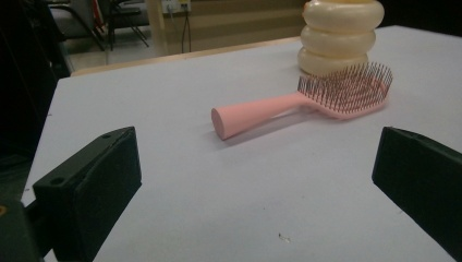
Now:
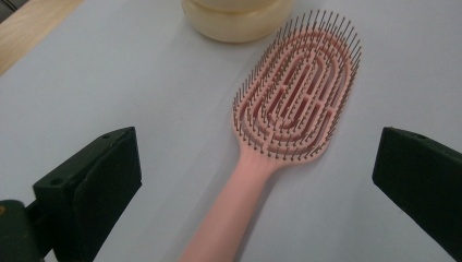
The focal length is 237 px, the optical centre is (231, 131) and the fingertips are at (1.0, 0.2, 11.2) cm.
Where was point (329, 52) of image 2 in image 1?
[370, 83]
